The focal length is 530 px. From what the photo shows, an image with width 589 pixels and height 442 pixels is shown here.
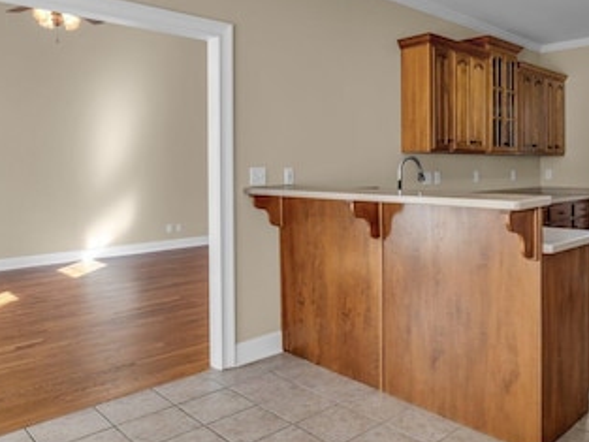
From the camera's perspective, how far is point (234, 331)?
11.3 ft

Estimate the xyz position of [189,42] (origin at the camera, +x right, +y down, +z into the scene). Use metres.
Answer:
(-1.52, -2.68, 7.97)

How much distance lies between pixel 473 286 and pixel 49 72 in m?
6.20

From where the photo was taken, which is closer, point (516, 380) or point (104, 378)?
point (516, 380)

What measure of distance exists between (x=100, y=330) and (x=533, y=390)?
323cm

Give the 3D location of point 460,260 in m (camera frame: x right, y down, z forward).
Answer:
(0.81, 0.19, 2.51)

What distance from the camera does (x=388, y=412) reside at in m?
2.75

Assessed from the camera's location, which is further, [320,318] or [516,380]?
[320,318]

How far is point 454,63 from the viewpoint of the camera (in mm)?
4358

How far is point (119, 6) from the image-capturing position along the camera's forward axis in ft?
9.47

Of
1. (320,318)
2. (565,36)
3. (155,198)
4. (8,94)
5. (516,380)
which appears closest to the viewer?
(516,380)

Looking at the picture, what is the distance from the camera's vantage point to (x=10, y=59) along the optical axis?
6.57m

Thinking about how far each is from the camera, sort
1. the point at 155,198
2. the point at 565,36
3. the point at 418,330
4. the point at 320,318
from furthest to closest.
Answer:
the point at 155,198 > the point at 565,36 > the point at 320,318 > the point at 418,330

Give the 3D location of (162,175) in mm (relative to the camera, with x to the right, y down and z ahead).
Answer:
(-1837, -688, 7981)

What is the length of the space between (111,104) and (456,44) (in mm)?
4851

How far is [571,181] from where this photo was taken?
19.1 feet

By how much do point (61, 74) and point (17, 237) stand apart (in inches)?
80.6

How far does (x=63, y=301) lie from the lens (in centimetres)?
522

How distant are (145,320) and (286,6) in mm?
2692

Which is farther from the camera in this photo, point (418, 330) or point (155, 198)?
point (155, 198)

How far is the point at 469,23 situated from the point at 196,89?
14.7ft

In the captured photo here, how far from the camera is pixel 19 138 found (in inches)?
265

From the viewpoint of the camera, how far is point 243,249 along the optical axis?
3.48 meters
